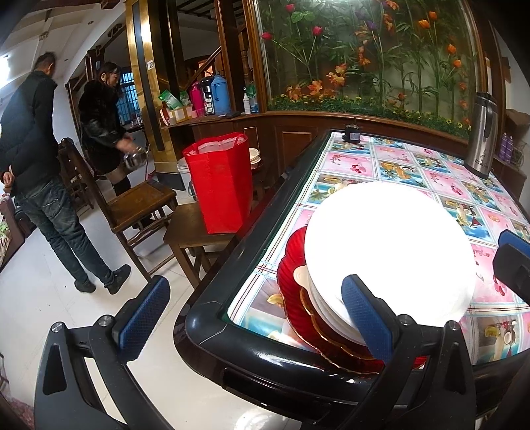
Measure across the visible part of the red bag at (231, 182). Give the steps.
Actual size ≈ 20.1 cm
Opposite edges: (195, 190), (252, 178)
Size in the image = √((252 − 195)² + (190 − 178)²) = 58 px
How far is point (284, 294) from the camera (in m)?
0.16
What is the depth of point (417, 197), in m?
0.15
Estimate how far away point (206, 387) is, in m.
0.64
